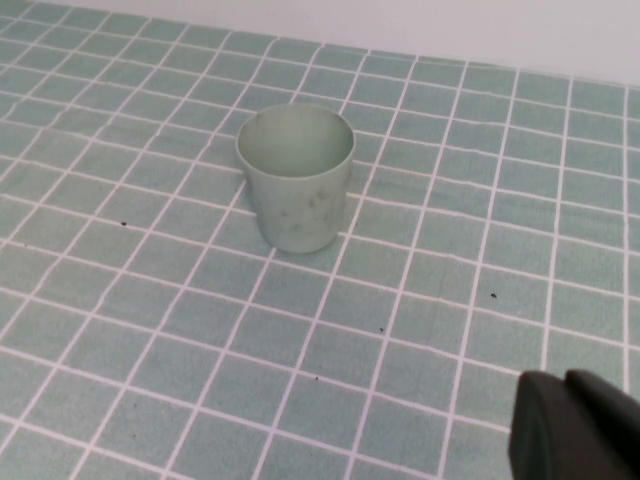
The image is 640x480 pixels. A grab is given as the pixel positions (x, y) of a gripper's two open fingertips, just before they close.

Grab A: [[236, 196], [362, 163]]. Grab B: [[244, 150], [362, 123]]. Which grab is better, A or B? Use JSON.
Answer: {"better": "A", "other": "slips"}

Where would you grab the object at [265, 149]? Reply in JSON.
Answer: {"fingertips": [[231, 176], [364, 169]]}

